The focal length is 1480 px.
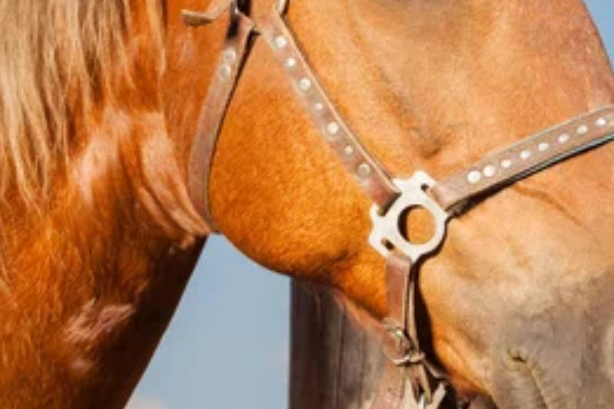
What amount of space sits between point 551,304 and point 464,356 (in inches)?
8.9

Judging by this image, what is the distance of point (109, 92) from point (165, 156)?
167mm

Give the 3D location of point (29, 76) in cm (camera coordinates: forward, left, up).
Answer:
(278, 52, 24)

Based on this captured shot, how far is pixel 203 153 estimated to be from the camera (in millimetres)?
2681

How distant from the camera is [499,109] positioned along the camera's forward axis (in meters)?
2.47

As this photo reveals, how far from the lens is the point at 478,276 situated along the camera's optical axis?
8.24 feet

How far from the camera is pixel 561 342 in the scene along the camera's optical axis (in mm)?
2398

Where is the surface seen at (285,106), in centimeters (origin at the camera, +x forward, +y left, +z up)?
(263, 4, 17)

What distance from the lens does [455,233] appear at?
2.51 metres

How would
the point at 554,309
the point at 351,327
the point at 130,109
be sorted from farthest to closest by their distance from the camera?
the point at 351,327 > the point at 130,109 > the point at 554,309

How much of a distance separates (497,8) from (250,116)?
1.60 ft

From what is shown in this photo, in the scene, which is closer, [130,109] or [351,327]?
[130,109]

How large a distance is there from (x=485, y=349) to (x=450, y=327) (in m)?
0.08

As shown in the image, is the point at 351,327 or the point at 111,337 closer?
the point at 111,337

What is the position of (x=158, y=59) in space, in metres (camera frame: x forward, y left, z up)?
(2.78, 0.28, 0.27)

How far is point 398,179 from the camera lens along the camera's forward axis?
2.54 metres

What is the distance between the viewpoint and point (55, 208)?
2814 mm

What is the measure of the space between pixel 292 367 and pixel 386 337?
1.34 meters

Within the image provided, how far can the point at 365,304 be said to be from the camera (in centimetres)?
266

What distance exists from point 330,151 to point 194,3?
41 centimetres

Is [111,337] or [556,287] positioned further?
[111,337]

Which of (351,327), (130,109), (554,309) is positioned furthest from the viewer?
(351,327)

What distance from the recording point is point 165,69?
109 inches
